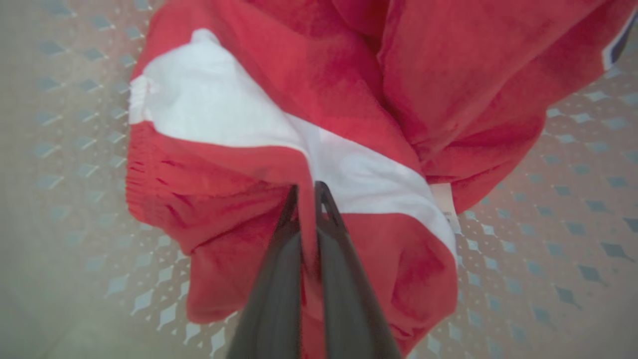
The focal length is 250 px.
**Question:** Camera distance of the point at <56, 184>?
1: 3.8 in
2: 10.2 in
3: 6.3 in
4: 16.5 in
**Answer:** 1

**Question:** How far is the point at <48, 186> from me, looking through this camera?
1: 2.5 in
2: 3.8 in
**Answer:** 2

